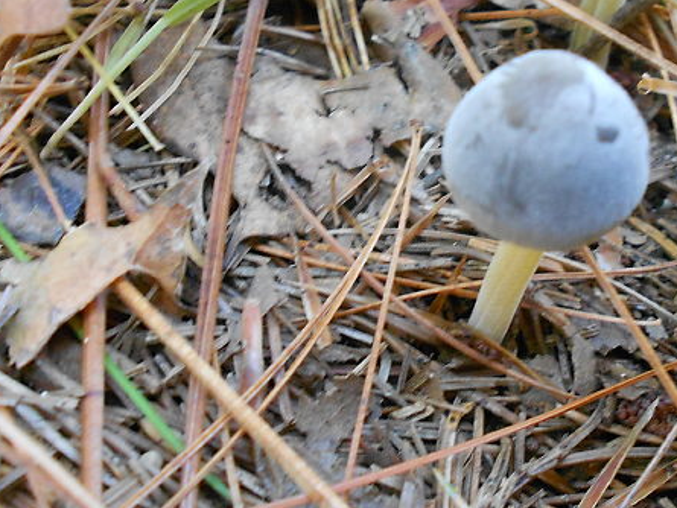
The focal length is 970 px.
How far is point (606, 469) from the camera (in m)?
0.139
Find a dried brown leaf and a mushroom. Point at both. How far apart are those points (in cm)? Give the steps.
Dried brown leaf: at (283, 125), depth ≈ 15.8 cm
Mushroom: at (540, 166), depth ≈ 11.7 cm
Difference across the image ≈ 3.9 cm
Depth difference = 15.8 − 11.7 = 4.1 cm
Straight-line distance = √(difference across the image² + depth difference²) = √(3.9² + 4.1²) = 5.7 cm
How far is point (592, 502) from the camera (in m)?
0.135
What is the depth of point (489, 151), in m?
0.119
